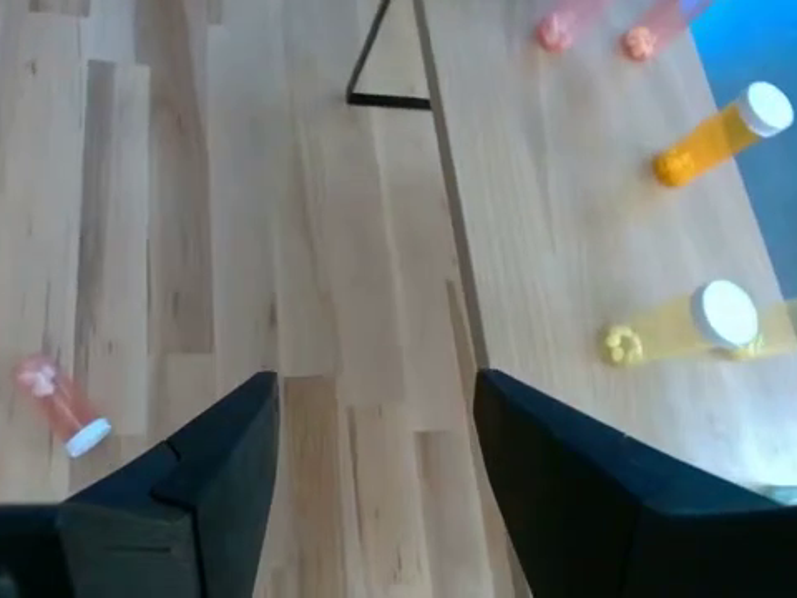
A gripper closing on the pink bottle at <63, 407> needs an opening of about 0.9 inches.
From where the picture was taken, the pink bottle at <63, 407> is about 12.9 inches away.
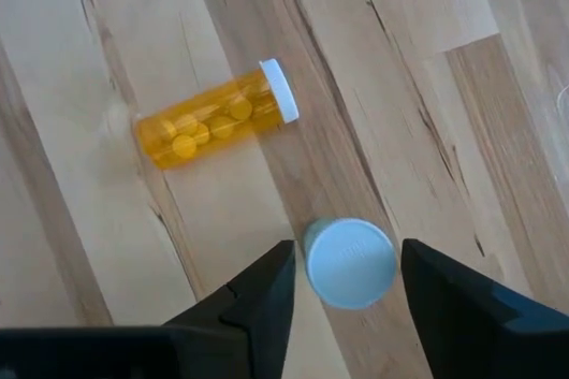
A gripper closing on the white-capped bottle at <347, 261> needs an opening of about 1.1 inches.
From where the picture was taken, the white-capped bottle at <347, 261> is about 4.0 inches away.
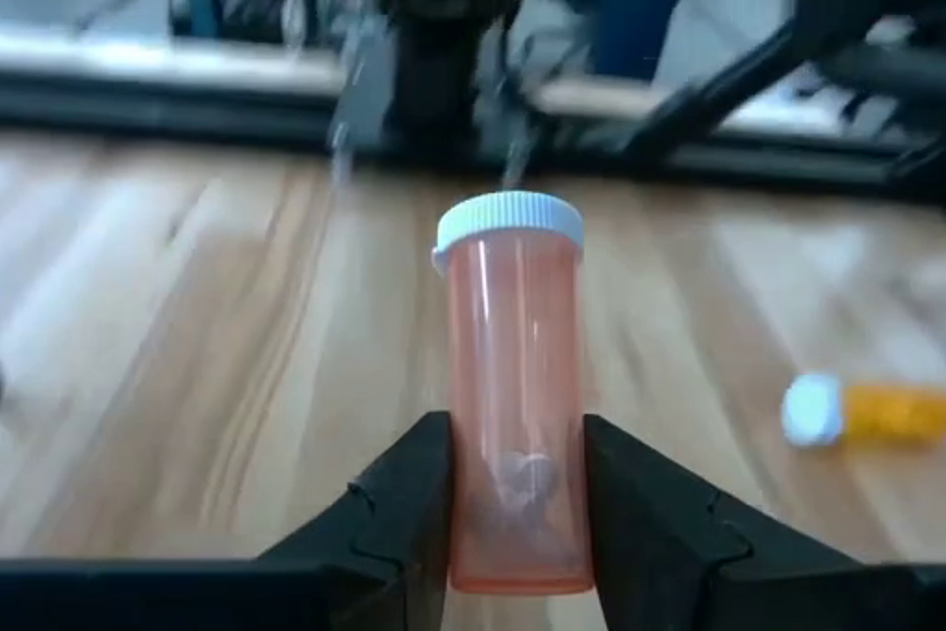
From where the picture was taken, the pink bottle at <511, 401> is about 3.8 inches away.
